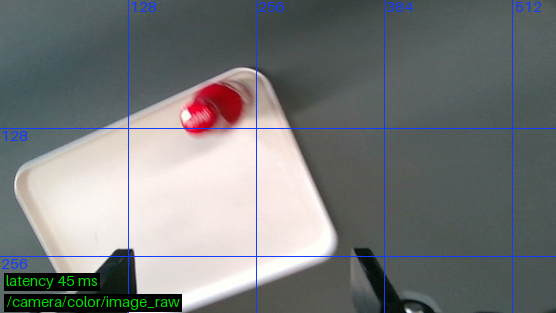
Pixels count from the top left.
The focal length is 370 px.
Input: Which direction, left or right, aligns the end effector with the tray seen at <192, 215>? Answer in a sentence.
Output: It's left for the tray seen at <192, 215>.
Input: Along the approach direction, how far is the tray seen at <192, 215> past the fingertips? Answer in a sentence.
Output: That'd be 32.8 cm.
